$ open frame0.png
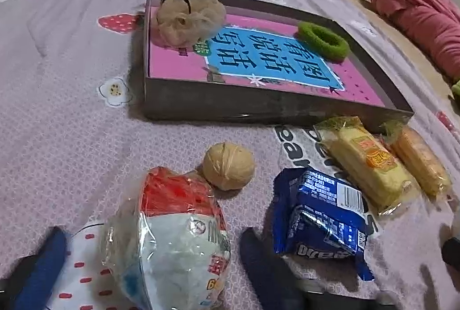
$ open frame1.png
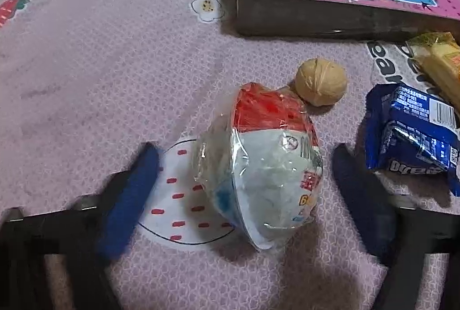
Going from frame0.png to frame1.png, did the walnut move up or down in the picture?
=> up
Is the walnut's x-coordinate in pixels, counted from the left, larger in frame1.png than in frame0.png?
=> yes
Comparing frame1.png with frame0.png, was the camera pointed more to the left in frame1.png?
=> yes
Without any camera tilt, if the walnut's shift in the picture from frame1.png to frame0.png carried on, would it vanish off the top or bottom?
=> bottom
